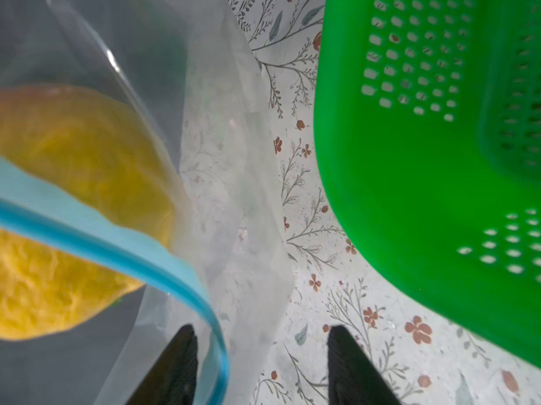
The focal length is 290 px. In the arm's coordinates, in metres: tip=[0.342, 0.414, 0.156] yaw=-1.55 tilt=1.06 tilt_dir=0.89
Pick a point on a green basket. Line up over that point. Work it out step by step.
Green basket: pixel (477, 11)
Going straight down, the gripper lands at: (453, 284)
Error right in the image ≈ 0.030 m
Error up in the image ≈ 0.140 m
Image right, in the arm's axes = (cos(yaw), sin(yaw)) = (cos(-1.55), sin(-1.55)) = (0.021, -1.000)
Image up, in the arm's axes = (-sin(yaw), cos(yaw)) = (1.000, 0.021)
Move = error right × image right + error up × image up = 0.030 × (0.021, -1.000) + 0.140 × (1.000, 0.021) = (0.141, -0.027) m
Target = tip + move = (0.342, 0.414) + (0.141, -0.027) = (0.483, 0.387) m
Distance to move = √(0.141² + (-0.027)²) = 0.144 m
Already lined up (within 0.02 m)? 0.144 ≥ 0.02, so no
